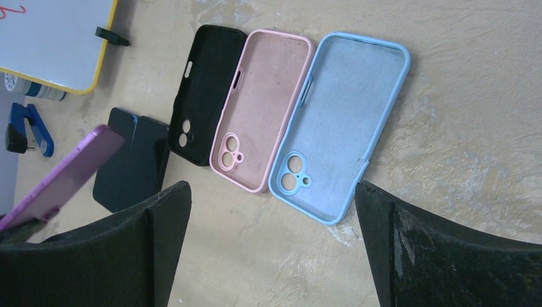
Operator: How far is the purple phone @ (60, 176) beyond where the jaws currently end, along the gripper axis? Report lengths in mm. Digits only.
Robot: 75
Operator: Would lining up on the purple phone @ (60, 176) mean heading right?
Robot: no
